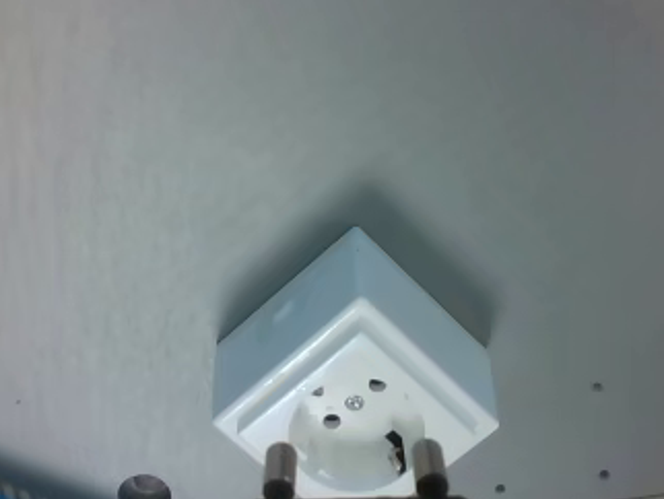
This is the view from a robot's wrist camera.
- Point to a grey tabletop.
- (77,130)
